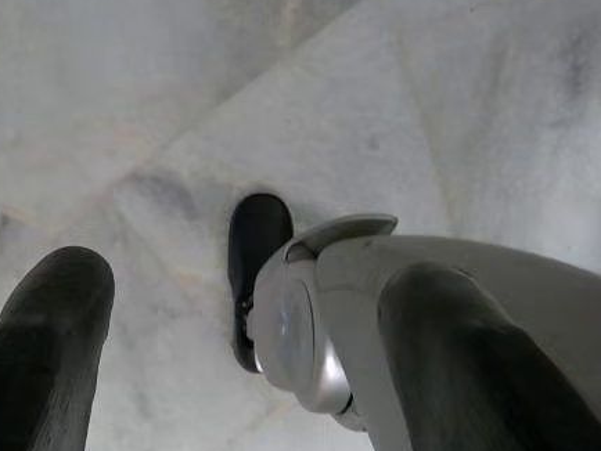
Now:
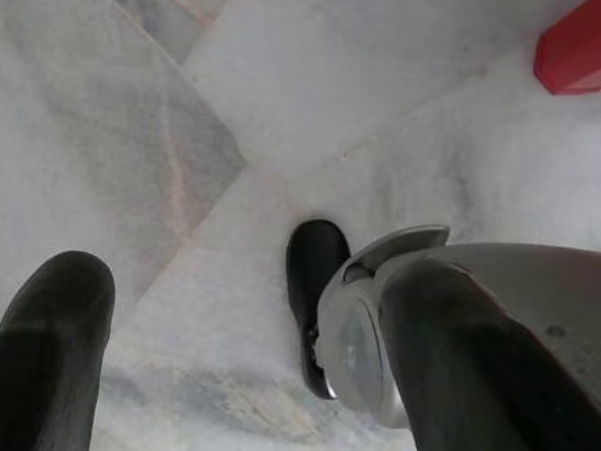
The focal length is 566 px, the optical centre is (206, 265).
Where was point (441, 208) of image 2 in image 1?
[549, 90]
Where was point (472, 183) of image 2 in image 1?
[587, 73]
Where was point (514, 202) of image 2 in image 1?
out of view
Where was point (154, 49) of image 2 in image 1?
out of view
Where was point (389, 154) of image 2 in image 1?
[516, 21]
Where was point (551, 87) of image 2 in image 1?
out of view
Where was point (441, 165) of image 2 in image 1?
[562, 46]
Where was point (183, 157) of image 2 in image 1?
out of view
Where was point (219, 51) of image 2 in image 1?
out of view
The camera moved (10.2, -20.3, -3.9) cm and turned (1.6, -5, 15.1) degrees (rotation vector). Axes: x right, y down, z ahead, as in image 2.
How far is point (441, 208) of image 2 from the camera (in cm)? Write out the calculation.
In image 1: (549, 90)
Lens distortion: small
Corrected for the turn = (549, 90) rotated by (-1.6, 5, -15.1) degrees = (556, 5)
Shift in y = 5 - 208 = -203 px
Pixels from centre = 5 - 265 = -260 px
Depth = (focal length * move down - pixels from centre * move ahead) / shift = (566 * (-20.3) - (-260) * (-3.9)) / (-203) = (-11489.8 - 1014) / (-203) = -12503.8 / (-203) = 61.6 cm
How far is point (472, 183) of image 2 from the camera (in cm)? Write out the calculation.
In image 1: (587, 73)
Lens distortion: small
Corrected for the turn = (587, 73) rotated by (-1.6, 5, -15.1) degrees = (591, -24)
Shift in y = -24 - 183 = -207 px
Pixels from centre = -24 - 265 = -289 px
Depth = (focal length * move down - pixels from centre * move ahead) / shift = (566 * (-20.3) - (-289) * (-3.9)) / (-207) = (-11489.8 - 1127.1) / (-207) = -12616.9 / (-207) = 61.0 cm
